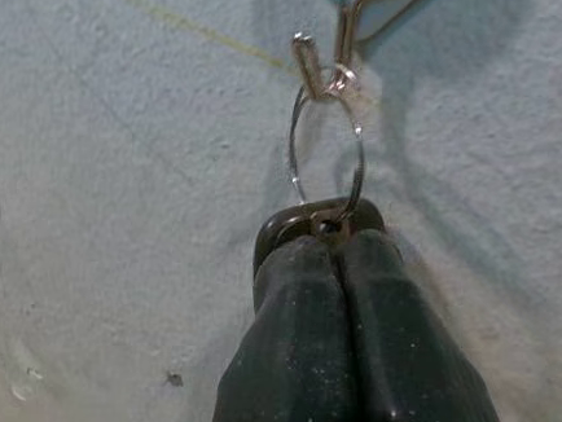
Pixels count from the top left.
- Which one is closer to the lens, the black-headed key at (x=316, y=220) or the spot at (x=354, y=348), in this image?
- The spot at (x=354, y=348)
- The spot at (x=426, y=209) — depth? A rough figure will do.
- Approx. 12 centimetres
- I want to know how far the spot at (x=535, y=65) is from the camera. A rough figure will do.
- Approx. 10 centimetres
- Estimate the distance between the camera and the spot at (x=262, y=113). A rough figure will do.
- Approx. 14 centimetres
